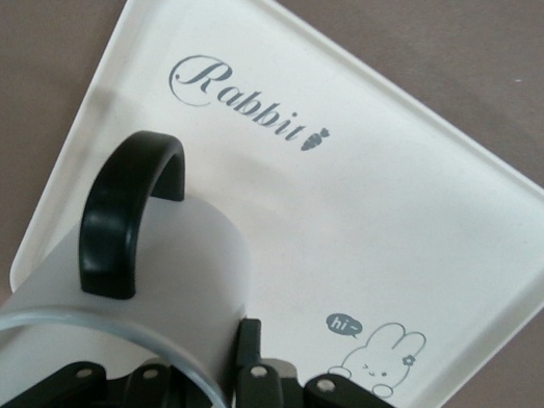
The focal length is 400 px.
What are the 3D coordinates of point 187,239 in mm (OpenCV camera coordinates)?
(-32, 14, 153)

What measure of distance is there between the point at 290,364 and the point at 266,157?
0.389ft

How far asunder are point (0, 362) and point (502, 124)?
0.876 feet

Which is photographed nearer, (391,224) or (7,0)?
(7,0)

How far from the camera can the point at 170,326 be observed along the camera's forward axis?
0.12 m

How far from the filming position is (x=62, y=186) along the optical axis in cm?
21.0

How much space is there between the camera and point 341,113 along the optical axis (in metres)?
0.22

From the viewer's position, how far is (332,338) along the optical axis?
10.96 inches

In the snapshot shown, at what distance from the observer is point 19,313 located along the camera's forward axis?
0.367ft

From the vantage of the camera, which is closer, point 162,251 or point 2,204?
point 162,251

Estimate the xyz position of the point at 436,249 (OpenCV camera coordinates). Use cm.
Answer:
(10.4, 2.9, 25.8)

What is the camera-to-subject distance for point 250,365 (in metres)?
0.12

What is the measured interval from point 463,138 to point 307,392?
17.4 centimetres

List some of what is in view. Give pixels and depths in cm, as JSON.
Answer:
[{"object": "cup", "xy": [129, 314], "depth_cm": 11.3}, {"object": "tray", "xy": [420, 210], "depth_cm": 24.5}]

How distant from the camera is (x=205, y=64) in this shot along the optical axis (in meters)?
0.20

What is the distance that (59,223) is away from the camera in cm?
21.9

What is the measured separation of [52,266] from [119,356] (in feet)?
0.23

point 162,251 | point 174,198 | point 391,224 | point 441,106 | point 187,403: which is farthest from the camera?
point 391,224
